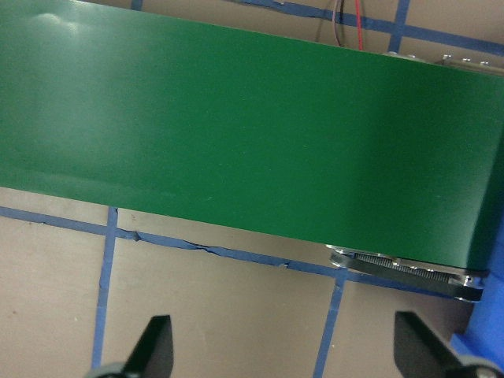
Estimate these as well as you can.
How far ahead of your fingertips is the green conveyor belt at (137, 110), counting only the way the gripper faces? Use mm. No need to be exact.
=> 131 mm
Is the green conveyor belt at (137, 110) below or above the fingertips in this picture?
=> above
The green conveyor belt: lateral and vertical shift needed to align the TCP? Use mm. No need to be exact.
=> 102 mm left, then 106 mm up
